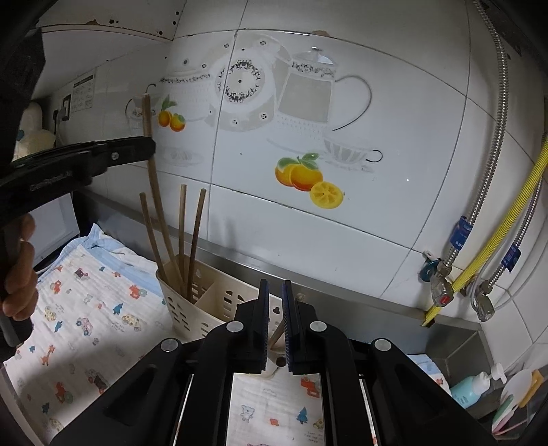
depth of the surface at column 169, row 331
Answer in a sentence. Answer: From the viewpoint of this photo, the surface at column 169, row 331 is 311 mm away.
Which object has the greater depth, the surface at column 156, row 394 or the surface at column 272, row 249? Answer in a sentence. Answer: As for the surface at column 156, row 394 and the surface at column 272, row 249, the farther away is the surface at column 272, row 249.
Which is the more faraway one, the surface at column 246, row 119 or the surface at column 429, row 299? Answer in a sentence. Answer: Comparing the surface at column 246, row 119 with the surface at column 429, row 299, the object at greater depth is the surface at column 429, row 299.
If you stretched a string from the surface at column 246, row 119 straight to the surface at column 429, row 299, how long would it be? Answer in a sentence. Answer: The distance of the surface at column 246, row 119 from the surface at column 429, row 299 is about 435 mm.
